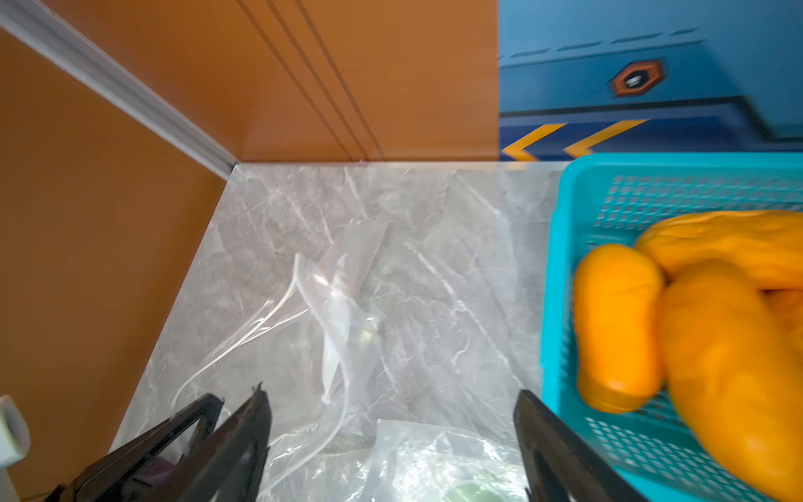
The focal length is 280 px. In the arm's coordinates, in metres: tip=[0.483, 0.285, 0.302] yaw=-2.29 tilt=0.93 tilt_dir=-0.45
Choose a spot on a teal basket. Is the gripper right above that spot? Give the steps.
Teal basket: at (620, 192)
Where the gripper would land: (473, 387)
Gap right in the image ≈ 0.175 m
Gap up in the image ≈ 0.178 m
Image right, in the arm's axes = (cos(yaw), sin(yaw)) = (cos(-2.29), sin(-2.29)) = (-0.659, -0.752)
Image up, in the arm's axes = (-sin(yaw), cos(yaw)) = (0.752, -0.659)
Move = gap right · image right + gap up · image up = 0.175 · (-0.659, -0.752) + 0.178 · (0.752, -0.659) = (0.019, -0.249) m
New position = tip + move = (0.483, 0.285) + (0.019, -0.249) = (0.502, 0.036) m
Distance to move = √(0.019² + (-0.249)²) = 0.250 m
Lined up (within 0.02 m)? 0.250 ≥ 0.02, so no
